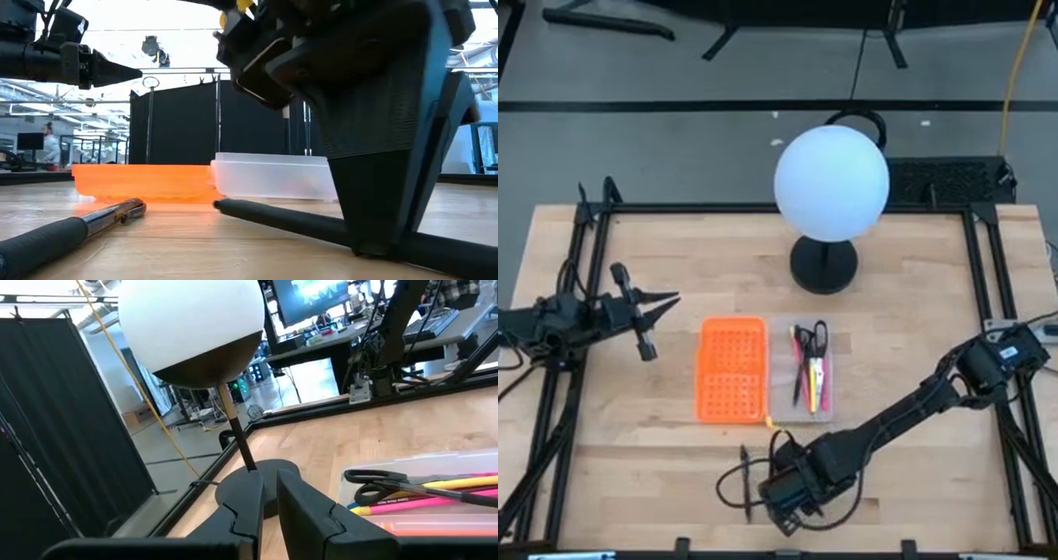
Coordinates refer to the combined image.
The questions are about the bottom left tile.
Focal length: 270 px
How far must I translate sideways so my jaws align with the pink pen seen at (x=430, y=502)? Round it. 22 cm to the right
Q: lateral offset of the yellow pencil seen at (x=450, y=483) from the end effector's fingertips. Round it. 25 cm to the right
Along the line the hand is pointing, how far ahead of the fingertips does the yellow pencil seen at (x=450, y=483) lie? Round it. about 19 cm
Along the approach axis only, how far from the fingertips to the pink pen seen at (x=430, y=502)? Round it. about 18 cm
My camera shows the pink pen seen at (x=430, y=502); should I move up or down in this frame to point straight at it? down
